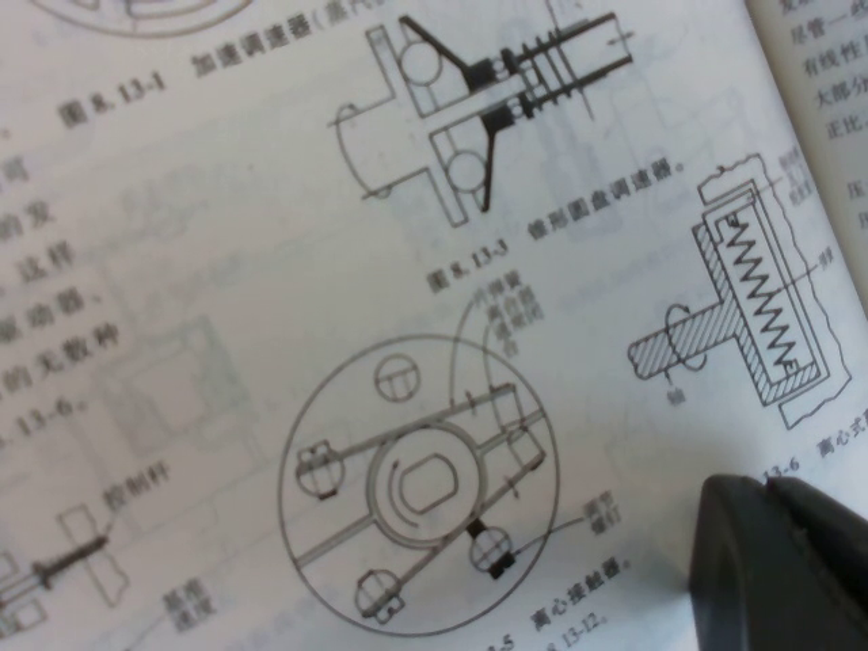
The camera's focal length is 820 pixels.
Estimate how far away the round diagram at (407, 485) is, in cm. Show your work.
Physical span ≈ 3.9 cm
Endpoints: (280, 485), (558, 485)
Span in the image = 558 - 280 = 278 px
Depth = focal length × physical span / span in the image = 820 × 3.9 / 278 = 11.5 cm
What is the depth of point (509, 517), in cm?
11.5
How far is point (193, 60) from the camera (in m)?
0.104
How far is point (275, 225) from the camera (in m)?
0.106
